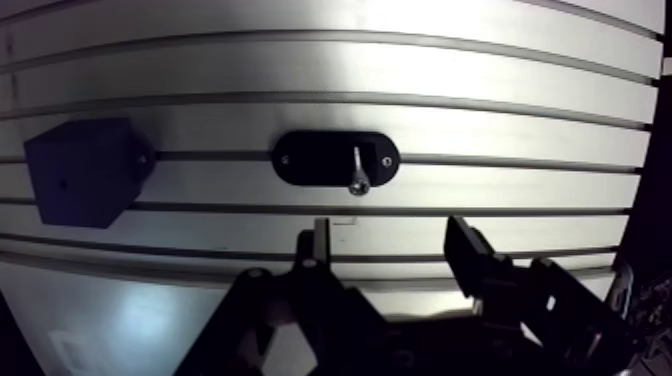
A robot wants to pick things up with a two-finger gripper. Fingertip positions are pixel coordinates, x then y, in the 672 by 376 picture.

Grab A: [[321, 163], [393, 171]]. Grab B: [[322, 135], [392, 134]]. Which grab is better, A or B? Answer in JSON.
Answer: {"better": "A", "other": "misses"}

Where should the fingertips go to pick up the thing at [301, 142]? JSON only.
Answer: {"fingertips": [[331, 203], [354, 126]]}

